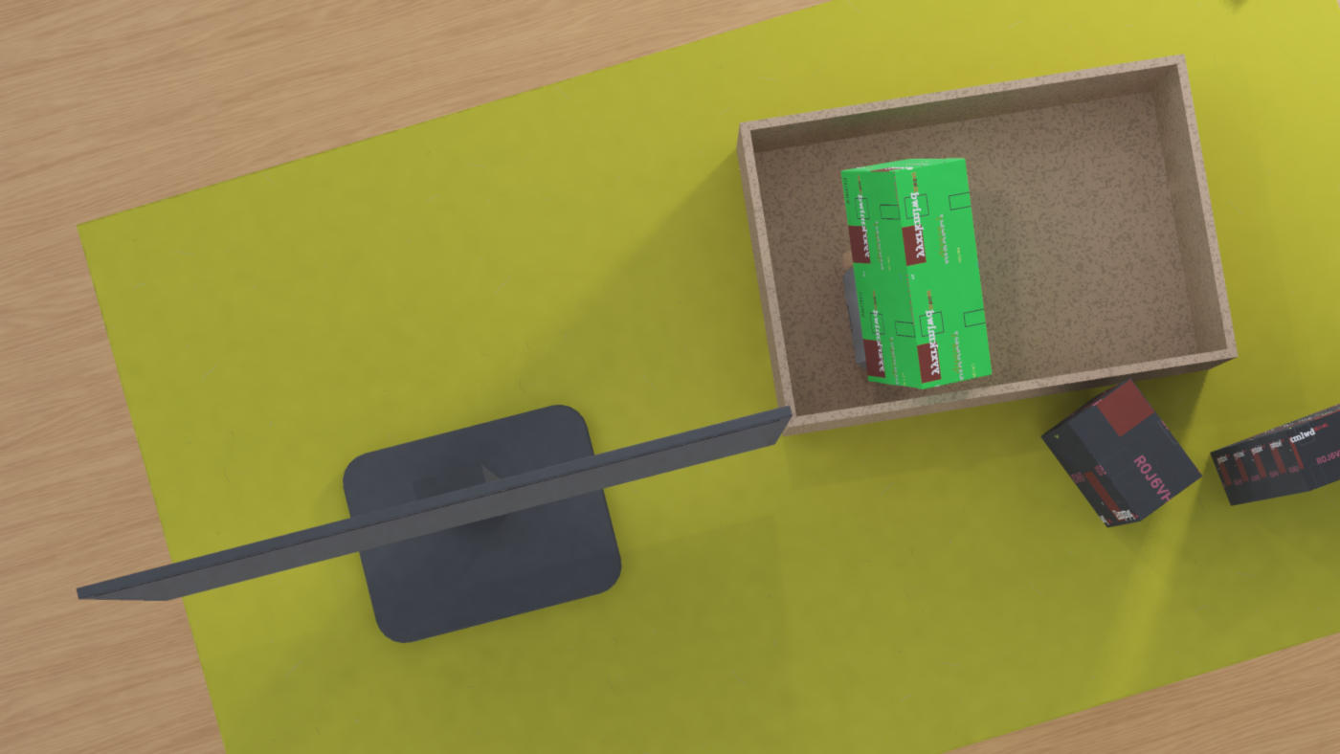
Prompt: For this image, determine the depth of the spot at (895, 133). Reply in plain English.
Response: The camera is 2.32 meters from the spot at (895, 133).

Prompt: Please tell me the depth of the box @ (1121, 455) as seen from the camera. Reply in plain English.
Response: Estimated at 2.13 meters.

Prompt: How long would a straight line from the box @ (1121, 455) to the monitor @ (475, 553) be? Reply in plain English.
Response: Somewhere around 0.56 meters.

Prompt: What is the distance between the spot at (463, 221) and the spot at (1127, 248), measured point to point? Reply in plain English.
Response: They're about 0.59 meters apart.

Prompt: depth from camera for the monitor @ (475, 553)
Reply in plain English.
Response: Close to 2.28 meters.

